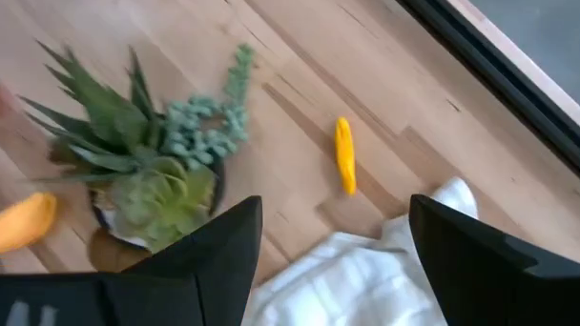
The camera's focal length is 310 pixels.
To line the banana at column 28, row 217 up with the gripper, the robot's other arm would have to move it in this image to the right.
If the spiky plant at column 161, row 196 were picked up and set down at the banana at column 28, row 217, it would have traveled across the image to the left.
